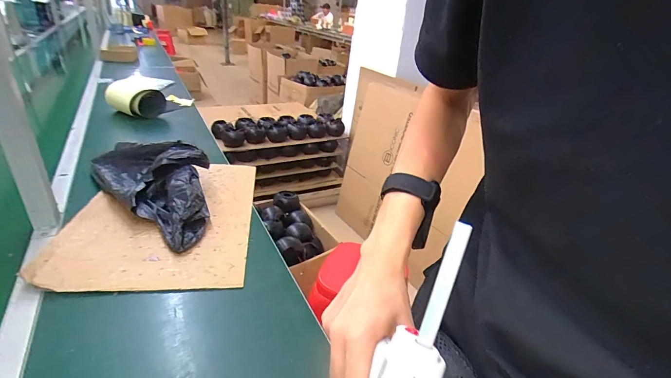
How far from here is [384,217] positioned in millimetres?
375

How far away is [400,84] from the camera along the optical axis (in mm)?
1754

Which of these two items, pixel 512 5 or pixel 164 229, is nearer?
pixel 512 5

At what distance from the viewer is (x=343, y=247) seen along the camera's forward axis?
47.25 inches

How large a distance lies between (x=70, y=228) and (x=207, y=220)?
25.8 cm

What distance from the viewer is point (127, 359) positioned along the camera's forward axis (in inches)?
19.05

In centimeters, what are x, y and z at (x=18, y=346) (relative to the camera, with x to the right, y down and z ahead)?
(-44.0, 21.9, 47.7)

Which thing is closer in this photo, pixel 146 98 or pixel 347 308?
pixel 347 308

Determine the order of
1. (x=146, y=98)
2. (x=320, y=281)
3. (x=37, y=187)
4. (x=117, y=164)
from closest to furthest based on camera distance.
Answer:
(x=37, y=187)
(x=117, y=164)
(x=320, y=281)
(x=146, y=98)

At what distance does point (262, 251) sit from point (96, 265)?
0.292 meters

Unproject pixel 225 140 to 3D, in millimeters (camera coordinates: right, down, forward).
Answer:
(-604, -268, 1877)

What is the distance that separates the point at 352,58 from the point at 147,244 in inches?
72.29

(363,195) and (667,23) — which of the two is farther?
(363,195)

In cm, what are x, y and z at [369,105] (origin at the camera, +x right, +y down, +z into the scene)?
(18.8, -46.0, 190.2)

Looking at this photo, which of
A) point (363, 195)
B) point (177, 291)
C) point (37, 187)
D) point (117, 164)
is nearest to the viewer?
point (177, 291)

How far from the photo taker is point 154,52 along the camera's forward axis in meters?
2.418

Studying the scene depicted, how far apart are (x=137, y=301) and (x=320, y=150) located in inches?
65.95

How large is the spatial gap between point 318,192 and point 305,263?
2.864 ft

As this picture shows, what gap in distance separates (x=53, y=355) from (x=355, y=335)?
1.504ft

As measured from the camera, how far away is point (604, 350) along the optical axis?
218 mm

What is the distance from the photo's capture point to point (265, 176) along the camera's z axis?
80.42 inches

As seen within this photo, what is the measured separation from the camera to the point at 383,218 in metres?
0.375

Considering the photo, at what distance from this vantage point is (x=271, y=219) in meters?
1.484
